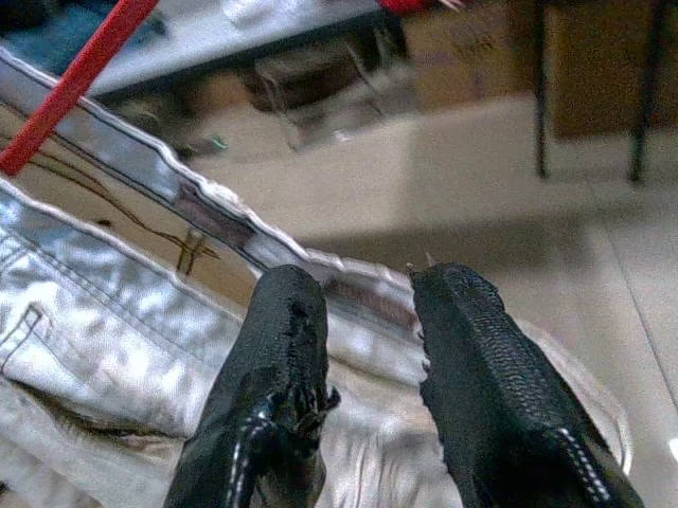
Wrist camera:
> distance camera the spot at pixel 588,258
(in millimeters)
977
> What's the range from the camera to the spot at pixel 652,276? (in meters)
0.901
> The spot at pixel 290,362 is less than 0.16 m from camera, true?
Yes.
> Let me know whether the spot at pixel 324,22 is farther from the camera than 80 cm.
No.
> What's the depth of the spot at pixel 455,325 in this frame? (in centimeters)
7.3
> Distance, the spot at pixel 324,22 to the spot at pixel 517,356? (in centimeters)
50.3
